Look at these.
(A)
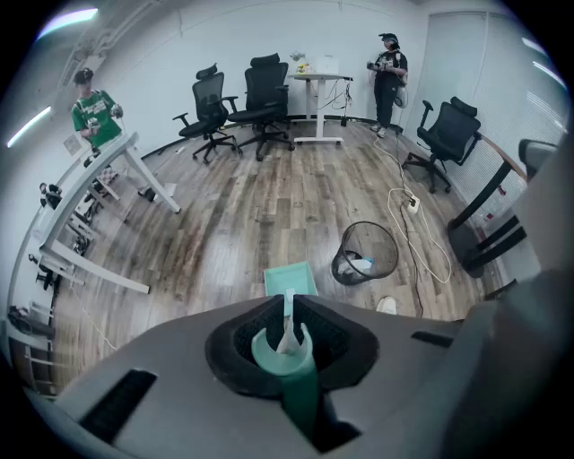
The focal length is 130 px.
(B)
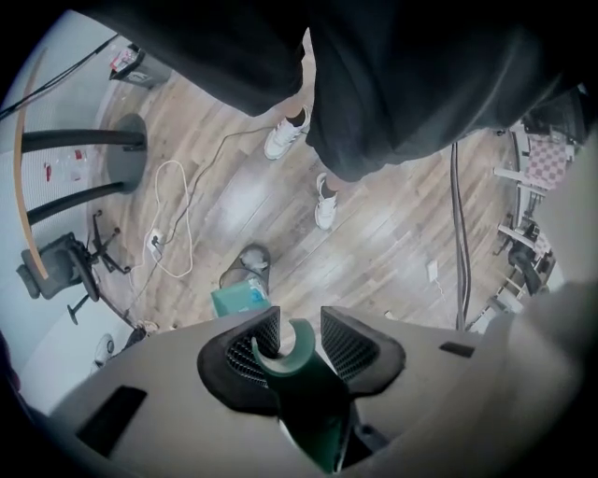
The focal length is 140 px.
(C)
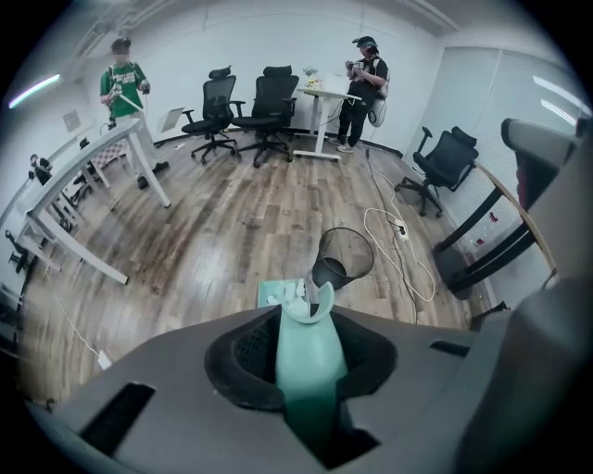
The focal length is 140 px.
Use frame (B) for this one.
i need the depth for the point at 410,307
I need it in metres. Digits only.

1.189

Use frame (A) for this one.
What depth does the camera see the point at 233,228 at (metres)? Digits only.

0.864

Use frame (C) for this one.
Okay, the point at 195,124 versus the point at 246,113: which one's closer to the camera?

point at 195,124

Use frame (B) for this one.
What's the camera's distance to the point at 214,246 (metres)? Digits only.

0.784

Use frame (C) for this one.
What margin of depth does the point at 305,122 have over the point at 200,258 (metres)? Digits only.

1.361

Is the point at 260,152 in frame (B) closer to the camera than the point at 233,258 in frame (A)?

yes

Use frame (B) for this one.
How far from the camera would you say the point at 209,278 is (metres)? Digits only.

0.876

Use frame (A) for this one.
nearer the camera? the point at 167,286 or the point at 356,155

point at 167,286

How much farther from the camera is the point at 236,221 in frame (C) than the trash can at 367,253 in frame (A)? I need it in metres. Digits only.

0.252

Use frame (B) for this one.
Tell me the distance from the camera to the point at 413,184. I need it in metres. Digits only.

0.698

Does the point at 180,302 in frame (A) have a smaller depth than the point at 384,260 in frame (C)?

yes

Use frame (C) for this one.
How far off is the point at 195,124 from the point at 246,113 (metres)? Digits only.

1.183

